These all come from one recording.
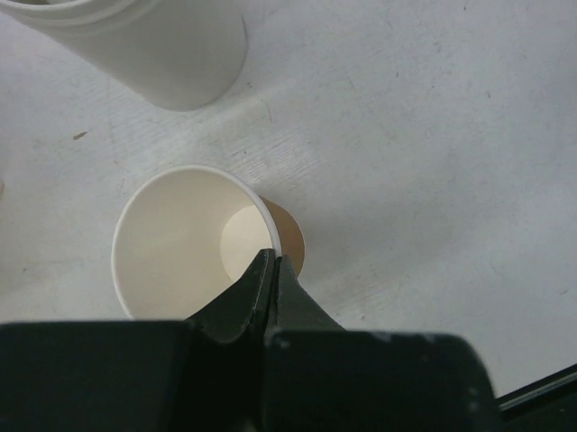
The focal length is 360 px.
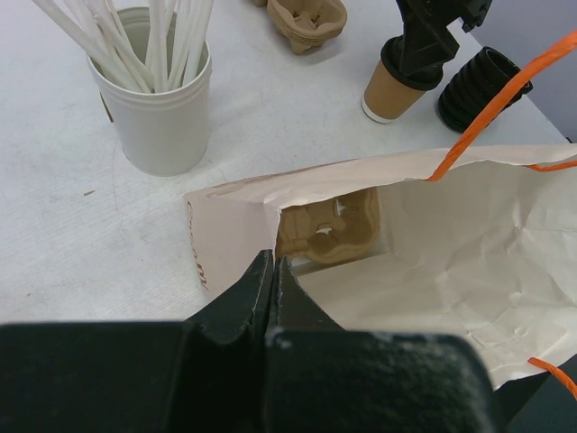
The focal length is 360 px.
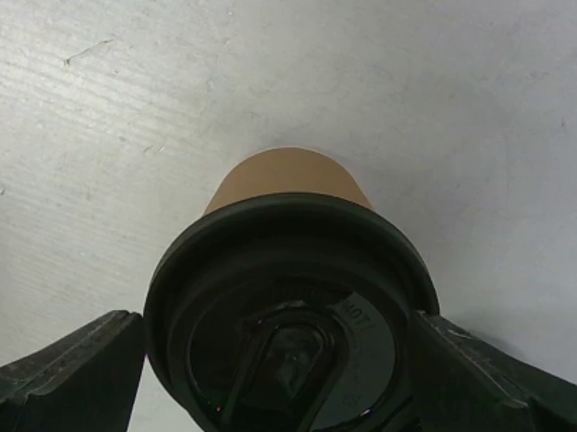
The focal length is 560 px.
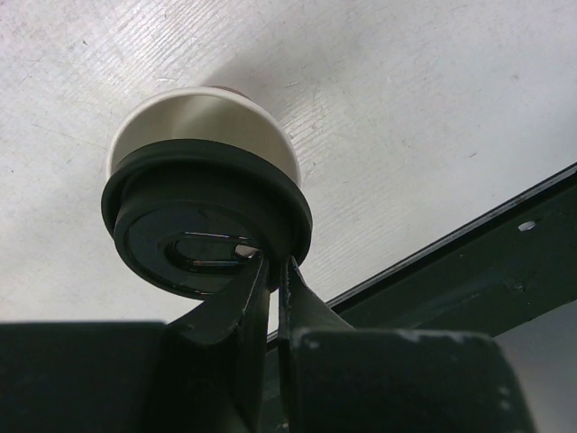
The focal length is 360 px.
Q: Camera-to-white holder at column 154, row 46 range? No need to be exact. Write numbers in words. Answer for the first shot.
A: Eighteen centimetres
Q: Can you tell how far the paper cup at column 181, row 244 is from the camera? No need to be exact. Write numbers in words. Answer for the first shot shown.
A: Twenty centimetres
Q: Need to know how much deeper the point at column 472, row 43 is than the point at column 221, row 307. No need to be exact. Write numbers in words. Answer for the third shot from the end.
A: Fifty-seven centimetres
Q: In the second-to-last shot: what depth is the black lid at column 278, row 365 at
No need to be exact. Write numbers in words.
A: Fifteen centimetres
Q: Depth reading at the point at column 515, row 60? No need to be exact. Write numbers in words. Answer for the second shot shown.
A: Sixty-seven centimetres
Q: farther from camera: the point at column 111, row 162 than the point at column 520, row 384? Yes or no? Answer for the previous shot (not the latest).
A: Yes
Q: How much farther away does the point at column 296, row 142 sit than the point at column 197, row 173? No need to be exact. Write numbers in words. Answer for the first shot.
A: Eleven centimetres
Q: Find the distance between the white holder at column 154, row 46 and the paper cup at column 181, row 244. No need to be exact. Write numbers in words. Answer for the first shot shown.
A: Eleven centimetres
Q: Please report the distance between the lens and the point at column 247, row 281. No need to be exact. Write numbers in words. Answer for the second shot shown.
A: Eleven centimetres
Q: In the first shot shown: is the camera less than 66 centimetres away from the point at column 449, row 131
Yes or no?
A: Yes
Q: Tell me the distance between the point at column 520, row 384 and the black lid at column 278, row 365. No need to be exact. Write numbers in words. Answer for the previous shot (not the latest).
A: Seven centimetres
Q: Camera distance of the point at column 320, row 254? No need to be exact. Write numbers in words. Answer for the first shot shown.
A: Twenty-eight centimetres
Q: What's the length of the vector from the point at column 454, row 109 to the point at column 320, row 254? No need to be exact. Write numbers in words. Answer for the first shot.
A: Fifteen centimetres
